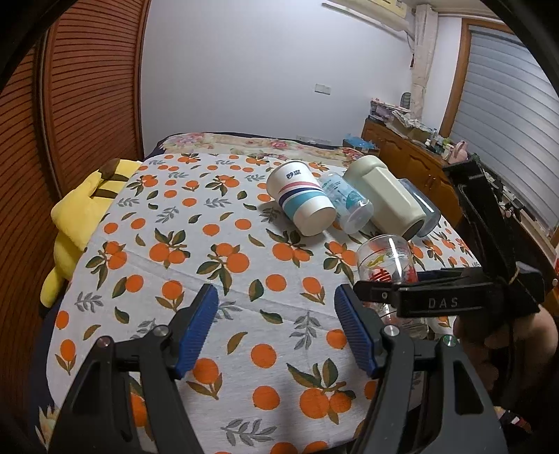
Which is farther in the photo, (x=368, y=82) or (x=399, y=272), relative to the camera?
(x=368, y=82)

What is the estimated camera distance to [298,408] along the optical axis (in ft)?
0.399

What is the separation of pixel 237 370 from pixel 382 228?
0.260 m

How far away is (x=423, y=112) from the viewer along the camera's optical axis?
5.375 feet

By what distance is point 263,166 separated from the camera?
0.410 metres

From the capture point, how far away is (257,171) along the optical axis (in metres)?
0.388

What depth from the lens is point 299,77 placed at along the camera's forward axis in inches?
67.59

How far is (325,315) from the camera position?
0.191 m

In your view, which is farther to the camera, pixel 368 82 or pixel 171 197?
pixel 368 82

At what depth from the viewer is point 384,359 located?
6.1 cm

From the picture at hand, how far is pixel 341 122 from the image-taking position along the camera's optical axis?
2.115 meters

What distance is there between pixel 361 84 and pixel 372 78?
173mm

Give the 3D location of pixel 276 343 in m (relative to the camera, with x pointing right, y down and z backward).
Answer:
(-0.002, 0.093, -0.163)

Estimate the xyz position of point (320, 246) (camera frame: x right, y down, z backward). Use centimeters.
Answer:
(5.3, 1.8, -26.4)

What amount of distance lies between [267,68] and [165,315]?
2194 millimetres

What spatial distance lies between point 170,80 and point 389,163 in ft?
7.426

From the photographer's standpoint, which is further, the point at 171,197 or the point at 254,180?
the point at 254,180

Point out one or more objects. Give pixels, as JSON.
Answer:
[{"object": "glass", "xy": [384, 258]}, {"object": "yellow plush toy", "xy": [84, 210]}]
